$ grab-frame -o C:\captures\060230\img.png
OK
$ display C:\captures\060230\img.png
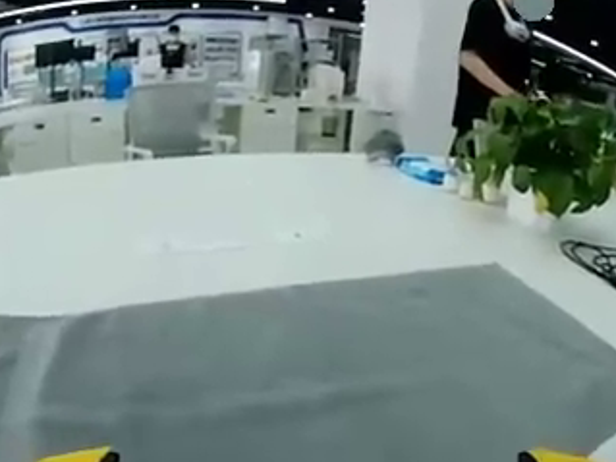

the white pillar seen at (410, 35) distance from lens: 3.25 metres
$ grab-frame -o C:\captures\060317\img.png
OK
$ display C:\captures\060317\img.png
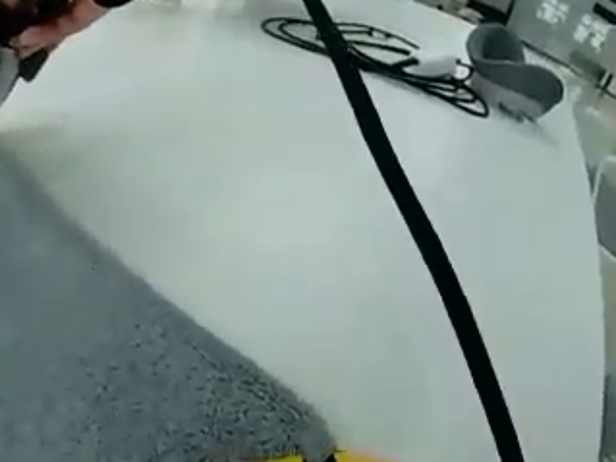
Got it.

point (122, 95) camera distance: 0.29 metres
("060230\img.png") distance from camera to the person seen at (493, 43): 1.63 metres
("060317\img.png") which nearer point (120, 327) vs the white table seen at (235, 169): point (120, 327)
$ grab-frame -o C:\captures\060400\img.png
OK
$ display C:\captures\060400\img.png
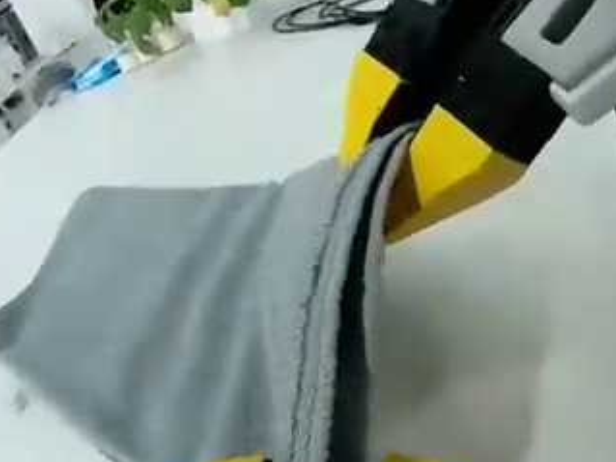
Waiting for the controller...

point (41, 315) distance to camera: 0.26 metres
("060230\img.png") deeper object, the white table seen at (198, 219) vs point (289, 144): point (289, 144)
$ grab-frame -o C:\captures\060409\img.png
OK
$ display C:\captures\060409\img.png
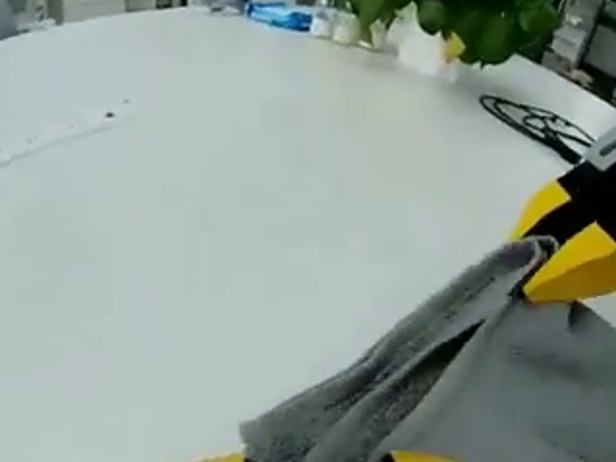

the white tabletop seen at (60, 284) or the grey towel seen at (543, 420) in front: the grey towel
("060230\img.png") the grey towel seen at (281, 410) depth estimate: 0.31 metres
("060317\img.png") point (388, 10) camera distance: 0.93 metres
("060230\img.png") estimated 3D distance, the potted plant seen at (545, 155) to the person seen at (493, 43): 1.25 metres
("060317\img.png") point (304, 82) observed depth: 0.37 metres
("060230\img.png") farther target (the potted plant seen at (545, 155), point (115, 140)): point (115, 140)
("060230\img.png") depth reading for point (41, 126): 2.28 metres
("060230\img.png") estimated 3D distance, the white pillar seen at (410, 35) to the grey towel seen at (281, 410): 3.60 metres
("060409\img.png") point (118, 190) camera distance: 0.26 metres
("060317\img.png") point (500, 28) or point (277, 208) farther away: point (500, 28)
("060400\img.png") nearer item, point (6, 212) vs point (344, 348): point (344, 348)
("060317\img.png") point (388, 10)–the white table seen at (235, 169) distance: 0.91 metres
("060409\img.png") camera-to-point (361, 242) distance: 0.26 metres
